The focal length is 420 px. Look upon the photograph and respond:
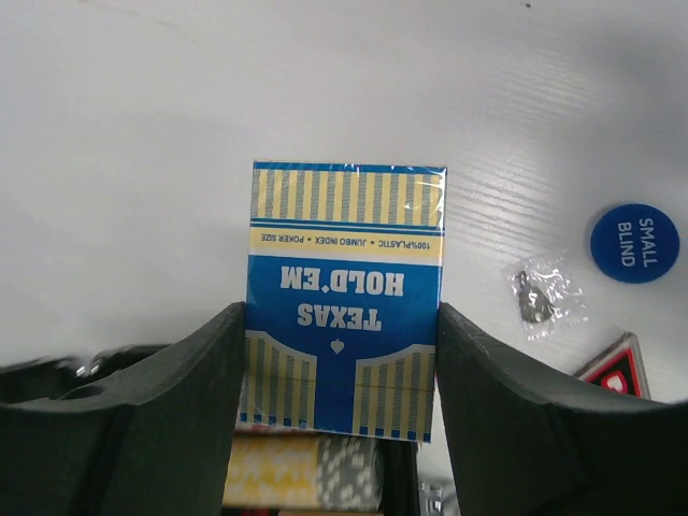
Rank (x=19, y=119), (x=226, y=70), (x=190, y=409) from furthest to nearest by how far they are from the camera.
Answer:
(x=19, y=119) → (x=226, y=70) → (x=190, y=409)

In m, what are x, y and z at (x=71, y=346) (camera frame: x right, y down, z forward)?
(-0.206, 0.064, 0.310)

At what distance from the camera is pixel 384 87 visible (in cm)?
28.1

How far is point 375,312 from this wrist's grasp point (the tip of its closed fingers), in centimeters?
2.0

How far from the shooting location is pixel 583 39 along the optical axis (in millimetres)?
263

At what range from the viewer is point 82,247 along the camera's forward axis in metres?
0.312

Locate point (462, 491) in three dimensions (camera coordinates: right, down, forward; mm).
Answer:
(30, 60, 109)

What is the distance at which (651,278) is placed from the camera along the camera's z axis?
0.249 metres

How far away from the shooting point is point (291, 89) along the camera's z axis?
11.46 inches

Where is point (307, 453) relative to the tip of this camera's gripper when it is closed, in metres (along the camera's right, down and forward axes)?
(-0.021, 0.093, 0.091)

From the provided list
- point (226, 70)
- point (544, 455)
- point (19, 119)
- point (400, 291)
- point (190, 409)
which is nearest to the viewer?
point (544, 455)

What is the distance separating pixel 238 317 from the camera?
0.415ft

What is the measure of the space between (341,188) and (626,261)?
20.9 cm

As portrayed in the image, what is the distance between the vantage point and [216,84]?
0.300 meters

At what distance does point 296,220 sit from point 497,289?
0.570ft

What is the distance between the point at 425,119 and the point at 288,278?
185 millimetres

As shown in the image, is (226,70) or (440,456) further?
(226,70)

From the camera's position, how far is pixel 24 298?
1.044ft

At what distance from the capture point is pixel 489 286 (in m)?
0.266

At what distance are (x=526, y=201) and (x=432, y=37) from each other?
0.411 feet

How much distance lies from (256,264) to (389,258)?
0.143 feet

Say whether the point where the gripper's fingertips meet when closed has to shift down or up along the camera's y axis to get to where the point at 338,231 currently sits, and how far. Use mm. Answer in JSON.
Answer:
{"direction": "up", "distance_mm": 27}

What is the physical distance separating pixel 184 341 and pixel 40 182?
301 millimetres

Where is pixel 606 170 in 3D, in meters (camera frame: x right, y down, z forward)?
(0.161, -0.056, 0.258)

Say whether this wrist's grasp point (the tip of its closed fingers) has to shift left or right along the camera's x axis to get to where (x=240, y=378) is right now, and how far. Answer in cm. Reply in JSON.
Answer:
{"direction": "left", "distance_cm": 3.0}

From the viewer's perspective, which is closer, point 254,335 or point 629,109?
point 254,335

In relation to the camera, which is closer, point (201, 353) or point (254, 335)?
point (201, 353)
